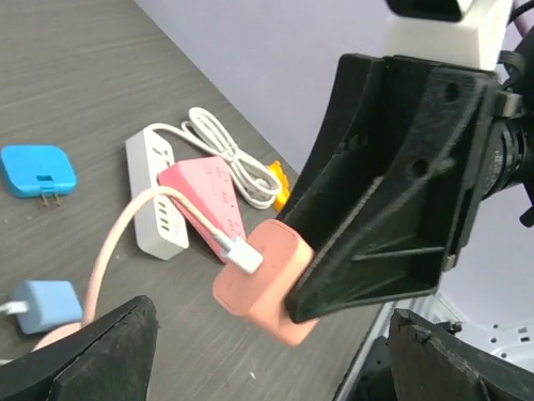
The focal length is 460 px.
### Because of the blue plug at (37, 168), which side of the frame is the risky lane, right or left?
left

### Sweeping your eyes across this photo in one direction, from which side, right or left, should you start so that the blue plug is seen before the white power strip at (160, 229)?
left

### Of the two sideways gaps around the white power strip, is the gap to the left border the larger one?
no

